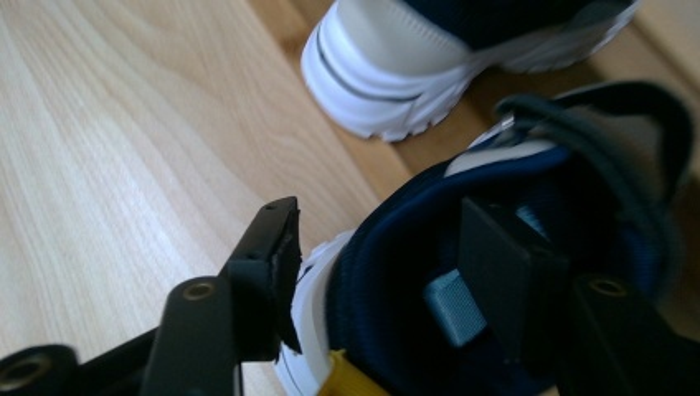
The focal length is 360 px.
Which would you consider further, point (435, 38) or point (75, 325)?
point (75, 325)

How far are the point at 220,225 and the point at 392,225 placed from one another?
4.37 inches

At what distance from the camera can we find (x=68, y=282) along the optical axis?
0.579 ft

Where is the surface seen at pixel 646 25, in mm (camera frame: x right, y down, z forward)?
(197, -114, 237)

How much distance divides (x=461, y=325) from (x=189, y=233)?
0.478 ft

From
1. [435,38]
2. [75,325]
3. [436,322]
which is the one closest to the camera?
[436,322]

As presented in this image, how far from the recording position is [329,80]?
0.574 feet

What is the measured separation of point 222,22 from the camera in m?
0.223

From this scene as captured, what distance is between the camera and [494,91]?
0.218 metres

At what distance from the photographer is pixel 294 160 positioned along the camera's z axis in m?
0.200

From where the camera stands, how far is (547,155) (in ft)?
0.330

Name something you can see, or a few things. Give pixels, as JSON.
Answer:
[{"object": "sneaker", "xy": [388, 273]}]

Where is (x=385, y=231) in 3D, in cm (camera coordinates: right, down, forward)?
(1.1, 1.1, 11.2)

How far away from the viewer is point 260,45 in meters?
0.219

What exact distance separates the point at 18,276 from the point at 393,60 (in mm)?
209

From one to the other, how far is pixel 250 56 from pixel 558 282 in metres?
0.207

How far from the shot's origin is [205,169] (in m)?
0.196

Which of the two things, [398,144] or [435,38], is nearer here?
[435,38]
